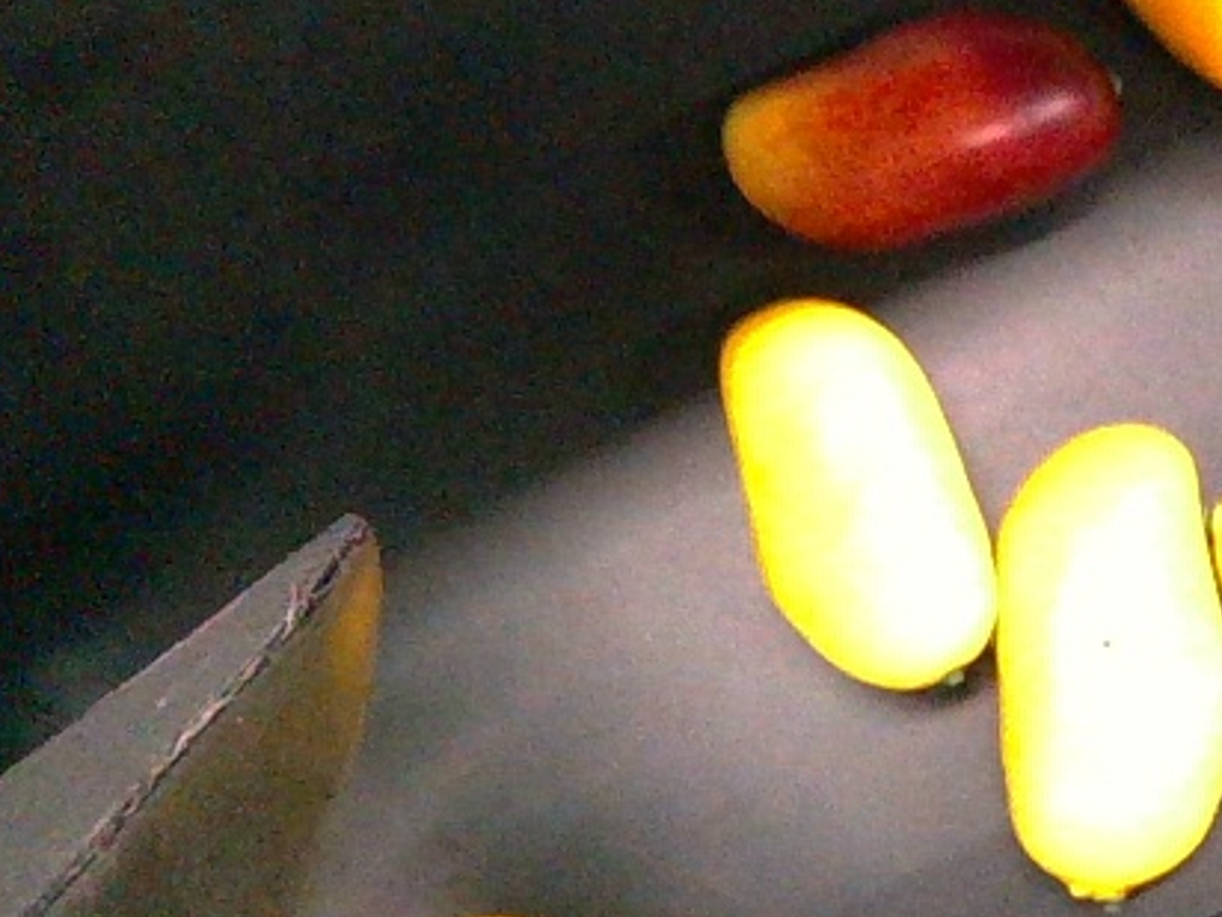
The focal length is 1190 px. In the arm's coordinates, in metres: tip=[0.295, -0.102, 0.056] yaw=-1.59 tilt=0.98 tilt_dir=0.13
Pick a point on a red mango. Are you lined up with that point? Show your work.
Red mango: pixel (920, 126)
Spot straight below the gripper: (980, 777)
Error right in the image ≈ -0.004 m
Error up in the image ≈ 0.177 m
Image right, in the arm's axes = (cos(yaw), sin(yaw)) = (cos(-1.59), sin(-1.59)) = (-0.019, -1.000)
Image up, in the arm's axes = (-sin(yaw), cos(yaw)) = (1.000, -0.019)
Move = error right × image right + error up × image up = -0.004 × (-0.019, -1.000) + 0.177 × (1.000, -0.019) = (0.177, 0.001) m
Target = tip + move = (0.295, -0.102) + (0.177, 0.001) = (0.472, -0.101) m
Distance to move = √(0.177² + 0.001²) = 0.177 m
Lined up (within 0.02 m)? 0.177 ≥ 0.02, so no
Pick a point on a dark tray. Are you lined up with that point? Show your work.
Dark tray: pixel (354, 25)
Spot straight below the gripper: (980, 777)
Error right in the image ≈ -0.216 m
Error up in the image ≈ 0.264 m
Image right, in the arm's axes = (cos(yaw), sin(yaw)) = (cos(-1.59), sin(-1.59)) = (-0.019, -1.000)
Image up, in the arm's axes = (-sin(yaw), cos(yaw)) = (1.000, -0.019)
Move = error right × image right + error up × image up = -0.216 × (-0.019, -1.000) + 0.264 × (1.000, -0.019) = (0.268, 0.211) m
Target = tip + move = (0.295, -0.102) + (0.268, 0.211) = (0.563, 0.109) m
Distance to move = √(0.268² + 0.211²) = 0.341 m
Lined up (within 0.02 m)? 0.341 ≥ 0.02, so no
